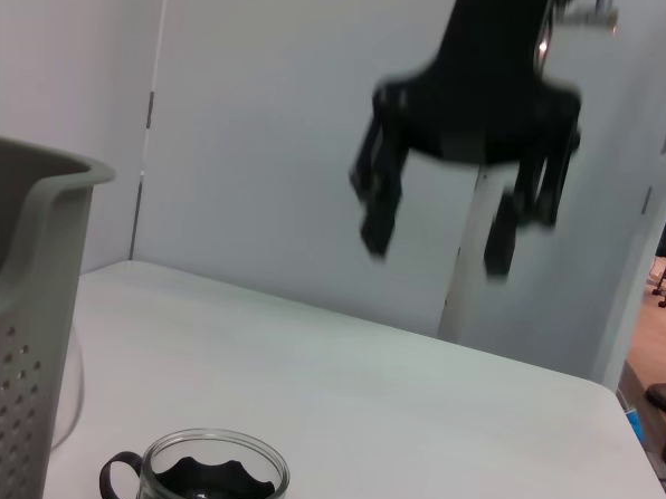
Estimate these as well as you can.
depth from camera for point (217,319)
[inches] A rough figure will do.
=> 28 in
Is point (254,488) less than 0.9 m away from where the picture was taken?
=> Yes
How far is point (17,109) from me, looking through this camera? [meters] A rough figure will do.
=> 0.59 m
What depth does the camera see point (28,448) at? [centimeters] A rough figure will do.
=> 27 cm
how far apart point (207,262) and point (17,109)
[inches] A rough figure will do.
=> 12 in
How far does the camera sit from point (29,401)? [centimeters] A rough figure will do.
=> 26 cm
